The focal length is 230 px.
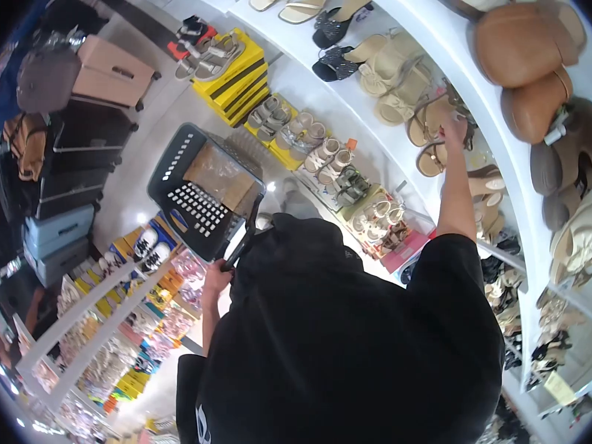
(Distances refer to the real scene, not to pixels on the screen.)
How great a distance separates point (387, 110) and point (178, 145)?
0.829 m

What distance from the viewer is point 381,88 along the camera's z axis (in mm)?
454

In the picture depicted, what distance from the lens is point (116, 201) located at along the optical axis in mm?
1296

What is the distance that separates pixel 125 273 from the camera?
0.958 meters

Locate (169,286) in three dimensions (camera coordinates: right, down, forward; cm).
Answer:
(-76.0, 38.5, 117.7)

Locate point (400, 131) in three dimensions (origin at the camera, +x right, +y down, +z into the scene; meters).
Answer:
(0.288, -0.251, 0.548)

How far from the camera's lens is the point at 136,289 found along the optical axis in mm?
956

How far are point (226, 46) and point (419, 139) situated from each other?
754 millimetres

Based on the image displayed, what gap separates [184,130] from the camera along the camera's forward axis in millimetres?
811

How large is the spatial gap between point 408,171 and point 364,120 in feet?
0.619

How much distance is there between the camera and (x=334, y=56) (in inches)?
17.47

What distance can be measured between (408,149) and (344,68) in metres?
0.283

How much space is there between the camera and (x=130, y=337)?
1.103m

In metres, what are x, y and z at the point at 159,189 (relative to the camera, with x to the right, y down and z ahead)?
(-0.627, -0.146, 0.900)

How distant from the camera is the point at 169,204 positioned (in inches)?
36.46

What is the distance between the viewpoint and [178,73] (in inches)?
25.02

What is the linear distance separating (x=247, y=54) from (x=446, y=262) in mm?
888

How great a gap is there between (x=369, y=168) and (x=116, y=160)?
169.1cm
